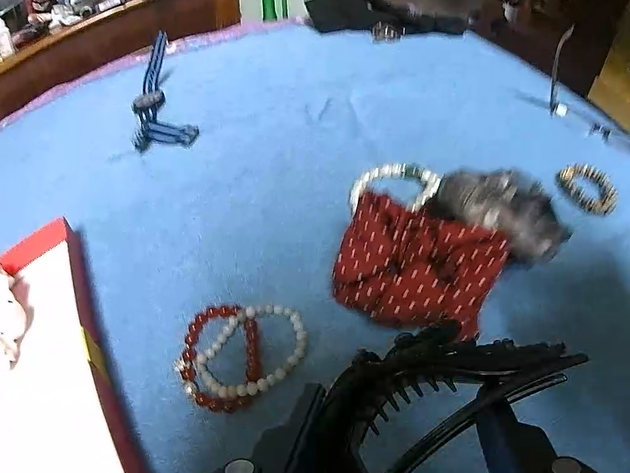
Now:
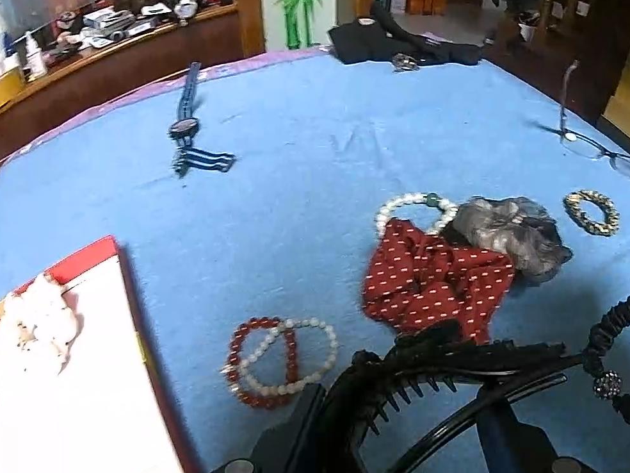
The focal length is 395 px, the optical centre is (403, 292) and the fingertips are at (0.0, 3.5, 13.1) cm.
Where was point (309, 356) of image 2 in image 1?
[273, 350]
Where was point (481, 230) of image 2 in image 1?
[469, 204]
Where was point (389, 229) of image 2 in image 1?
[364, 205]
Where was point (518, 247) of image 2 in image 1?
[512, 223]
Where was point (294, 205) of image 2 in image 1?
[263, 179]
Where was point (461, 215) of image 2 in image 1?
[447, 187]
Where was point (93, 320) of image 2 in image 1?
[41, 313]
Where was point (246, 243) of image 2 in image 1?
[209, 223]
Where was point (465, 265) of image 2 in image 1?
[451, 244]
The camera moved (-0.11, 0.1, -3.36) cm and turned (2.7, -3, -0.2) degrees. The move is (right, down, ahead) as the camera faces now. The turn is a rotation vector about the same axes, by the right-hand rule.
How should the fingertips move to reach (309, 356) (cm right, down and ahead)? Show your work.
In image 1: (273, 350)
Lens distortion: too large to triangulate
Depth by eye ≈ 24.3 cm
Right of the camera ≈ -6.0 cm
Down from the camera ≈ 4.1 cm
From the fingertips = (right, down, depth) − fingertips = (-6.0, 4.1, 24.3) − (0.0, 3.5, 13.1) = (-6.0, 0.6, 11.2) cm
Between the fingers? no
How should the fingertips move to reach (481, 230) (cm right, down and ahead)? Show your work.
In image 1: (469, 204)
Lens distortion: small
Without the rotation = (469, 204) rotated by (-2.7, 3, 0.2) degrees = (490, 223)
Shift in x = 490 − 481 = 9 px, too small to triangulate
Depth by eye ≈ 23.6 cm
Right of the camera = (x − centre x) × depth ÷ focal length = (481 − 403) × 23.6 ÷ 395 = 4.7 cm
Down from the camera = (y − centre y) × depth ÷ focal length = (230 − 292) × 23.6 ÷ 395 = -3.7 cm
From the fingertips = (right, down, depth) − fingertips = (4.7, -3.7, 23.6) − (0.0, 3.5, 13.1) = (4.7, -7.2, 10.5) cm
Between the fingers? no
